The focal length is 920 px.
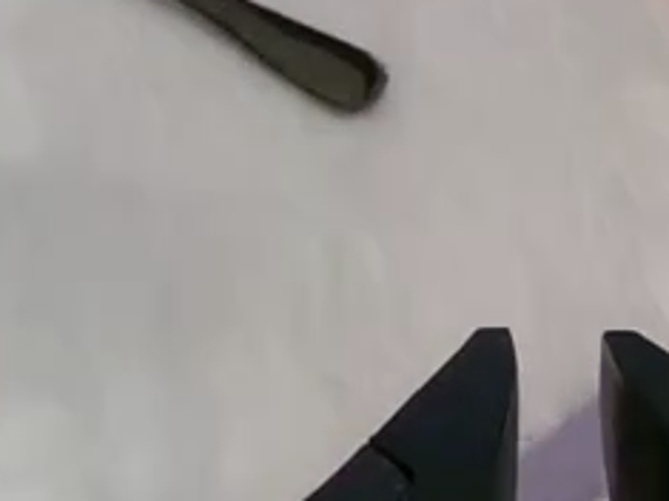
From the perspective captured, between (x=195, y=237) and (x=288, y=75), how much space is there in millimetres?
51

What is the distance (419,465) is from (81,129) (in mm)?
181

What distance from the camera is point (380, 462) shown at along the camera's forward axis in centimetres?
7.4

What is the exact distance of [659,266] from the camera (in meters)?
0.225

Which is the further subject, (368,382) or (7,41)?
(7,41)

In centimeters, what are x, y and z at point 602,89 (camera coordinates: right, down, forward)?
(7.5, -4.5, 24.9)

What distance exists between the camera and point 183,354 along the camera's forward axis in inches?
8.24

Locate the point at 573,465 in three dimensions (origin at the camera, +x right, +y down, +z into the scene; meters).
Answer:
(0.051, 0.046, 0.193)

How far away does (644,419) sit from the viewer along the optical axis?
0.274ft

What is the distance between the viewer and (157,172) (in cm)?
23.0

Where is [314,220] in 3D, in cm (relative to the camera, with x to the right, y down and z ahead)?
(-0.4, -0.7, 22.6)

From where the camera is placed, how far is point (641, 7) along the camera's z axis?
26.3 cm

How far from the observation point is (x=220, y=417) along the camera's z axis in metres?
0.203

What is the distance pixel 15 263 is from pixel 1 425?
0.037 meters

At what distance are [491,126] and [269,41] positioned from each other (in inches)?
2.47

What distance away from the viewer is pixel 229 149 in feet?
0.767

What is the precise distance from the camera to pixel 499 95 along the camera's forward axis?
0.807 ft

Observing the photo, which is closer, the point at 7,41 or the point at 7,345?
the point at 7,345

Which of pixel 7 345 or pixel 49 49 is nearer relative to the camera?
pixel 7 345

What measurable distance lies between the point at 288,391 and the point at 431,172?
67 millimetres
